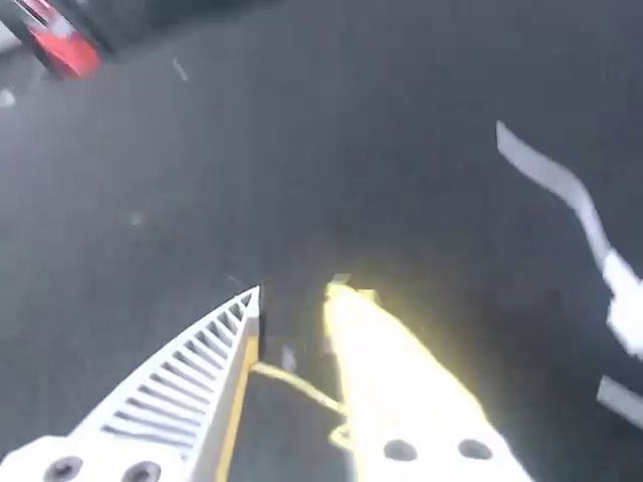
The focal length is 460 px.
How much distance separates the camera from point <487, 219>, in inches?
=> 10.3 inches
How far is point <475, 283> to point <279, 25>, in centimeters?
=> 35.7 centimeters
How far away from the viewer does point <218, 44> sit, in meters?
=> 0.501 meters
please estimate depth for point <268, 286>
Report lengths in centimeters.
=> 29.5 centimeters
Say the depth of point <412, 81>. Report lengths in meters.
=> 0.357 meters
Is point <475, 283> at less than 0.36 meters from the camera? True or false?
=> True
